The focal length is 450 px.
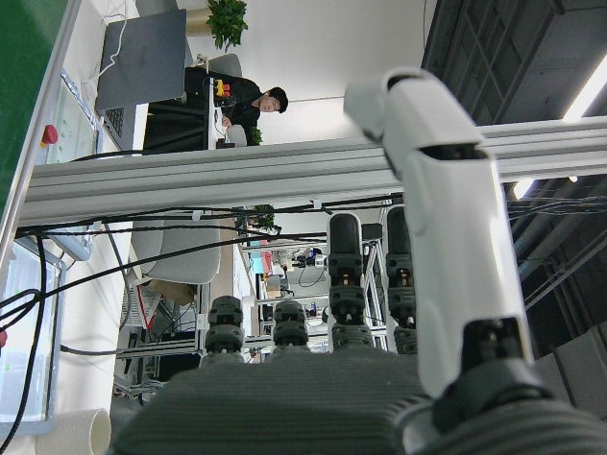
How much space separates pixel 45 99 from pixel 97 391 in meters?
0.820

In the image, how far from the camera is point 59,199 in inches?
18.66

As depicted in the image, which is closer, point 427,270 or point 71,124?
point 427,270

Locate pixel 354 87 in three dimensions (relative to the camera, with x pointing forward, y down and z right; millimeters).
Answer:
(183, -57, 21)

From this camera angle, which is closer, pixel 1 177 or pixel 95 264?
pixel 1 177

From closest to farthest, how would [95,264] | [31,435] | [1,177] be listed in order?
[1,177] → [31,435] → [95,264]

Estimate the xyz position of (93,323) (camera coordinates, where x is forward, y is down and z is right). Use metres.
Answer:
(1.000, 0.215, -0.472)

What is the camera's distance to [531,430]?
0.263 ft

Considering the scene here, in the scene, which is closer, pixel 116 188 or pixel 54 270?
pixel 116 188

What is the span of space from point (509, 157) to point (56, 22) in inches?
18.26

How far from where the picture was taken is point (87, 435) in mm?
754

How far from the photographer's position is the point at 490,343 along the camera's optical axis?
9.4cm

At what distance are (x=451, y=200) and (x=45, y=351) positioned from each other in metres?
0.848

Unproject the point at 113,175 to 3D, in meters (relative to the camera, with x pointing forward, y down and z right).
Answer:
(0.484, -0.057, -0.206)

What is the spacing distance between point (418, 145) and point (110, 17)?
1431mm

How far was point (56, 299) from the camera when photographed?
2.682ft

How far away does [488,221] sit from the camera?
0.101m

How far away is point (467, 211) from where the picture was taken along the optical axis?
0.102 m

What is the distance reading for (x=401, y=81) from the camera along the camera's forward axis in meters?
0.162

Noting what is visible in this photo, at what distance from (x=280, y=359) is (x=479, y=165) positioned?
0.091 meters

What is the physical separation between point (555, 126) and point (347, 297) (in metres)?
0.397

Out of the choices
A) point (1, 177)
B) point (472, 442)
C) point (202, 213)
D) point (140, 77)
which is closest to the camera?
point (472, 442)

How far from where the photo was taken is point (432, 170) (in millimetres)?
110
